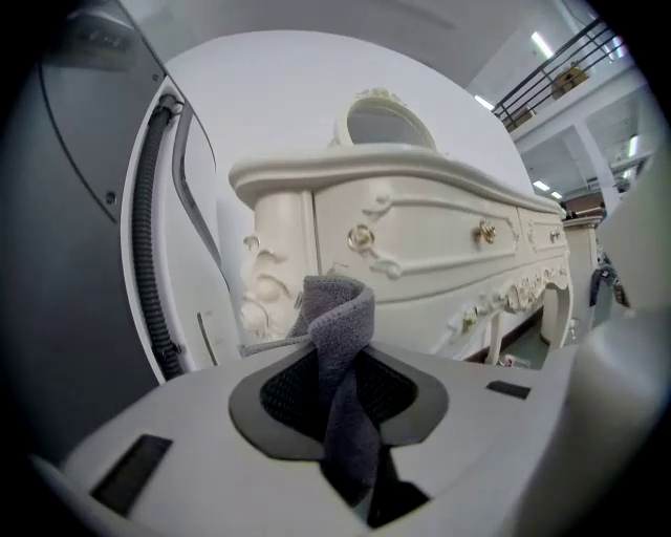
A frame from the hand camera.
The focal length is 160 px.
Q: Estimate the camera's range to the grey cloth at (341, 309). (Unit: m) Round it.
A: 0.09 m
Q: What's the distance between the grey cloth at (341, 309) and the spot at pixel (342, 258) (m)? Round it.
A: 0.07 m
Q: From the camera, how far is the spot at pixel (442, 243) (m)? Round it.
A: 0.14 m
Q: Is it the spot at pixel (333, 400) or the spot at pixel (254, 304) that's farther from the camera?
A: The spot at pixel (254, 304)
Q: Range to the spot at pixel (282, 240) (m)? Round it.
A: 0.15 m
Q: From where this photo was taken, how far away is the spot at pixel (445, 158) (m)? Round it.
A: 0.14 m
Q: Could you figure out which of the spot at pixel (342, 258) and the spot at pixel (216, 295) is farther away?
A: The spot at pixel (216, 295)
